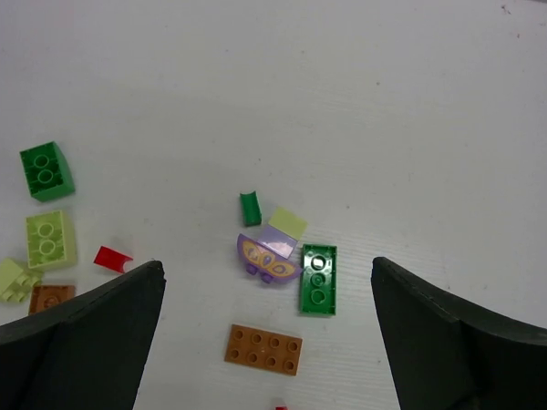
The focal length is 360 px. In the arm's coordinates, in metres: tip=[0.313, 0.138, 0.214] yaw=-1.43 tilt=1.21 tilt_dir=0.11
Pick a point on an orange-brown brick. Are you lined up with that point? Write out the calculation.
Orange-brown brick: at (252, 347)
Going straight down, the gripper lands at: (262, 310)
Error right in the image ≈ -0.008 m
Error up in the image ≈ -0.033 m
Image right, in the arm's axes = (cos(yaw), sin(yaw)) = (cos(-1.43), sin(-1.43)) = (0.140, -0.990)
Image up, in the arm's axes = (-sin(yaw), cos(yaw)) = (0.990, 0.140)
Move = error right · image right + error up · image up = -0.008 · (0.140, -0.990) + (-0.033) · (0.990, 0.140) = (-0.034, 0.003) m
Target = tip + move = (0.313, 0.138) + (-0.034, 0.003) = (0.279, 0.141) m
Length of the move = √((-0.034)² + 0.003²) = 0.034 m
Lined up (within 0.02 m)? 0.034 ≥ 0.02, so no
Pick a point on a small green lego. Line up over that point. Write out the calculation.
Small green lego: at (319, 258)
Going straight down, the gripper lands at: (262, 310)
Error right in the image ≈ 0.054 m
Error up in the image ≈ 0.047 m
Image right, in the arm's axes = (cos(yaw), sin(yaw)) = (cos(-1.43), sin(-1.43)) = (0.140, -0.990)
Image up, in the arm's axes = (-sin(yaw), cos(yaw)) = (0.990, 0.140)
Move = error right · image right + error up · image up = 0.054 · (0.140, -0.990) + 0.047 · (0.990, 0.140) = (0.054, -0.047) m
Target = tip + move = (0.313, 0.138) + (0.054, -0.047) = (0.367, 0.091) m
Length of the move = √(0.054² + (-0.047)²) = 0.072 m
Lined up to begin with (within 0.02 m)? 0.072 ≥ 0.02, so no
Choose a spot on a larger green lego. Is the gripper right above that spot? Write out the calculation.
Larger green lego: at (50, 181)
Going straight down, the gripper lands at: (262, 310)
Error right in the image ≈ -0.193 m
Error up in the image ≈ 0.111 m
Image right, in the arm's axes = (cos(yaw), sin(yaw)) = (cos(-1.43), sin(-1.43)) = (0.140, -0.990)
Image up, in the arm's axes = (-sin(yaw), cos(yaw)) = (0.990, 0.140)
Move = error right · image right + error up · image up = -0.193 · (0.140, -0.990) + 0.111 · (0.990, 0.140) = (0.083, 0.207) m
Target = tip + move = (0.313, 0.138) + (0.083, 0.207) = (0.396, 0.345) m
Length of the move = √(0.083² + 0.207²) = 0.223 m
Lined up (within 0.02 m)? 0.223 ≥ 0.02, so no
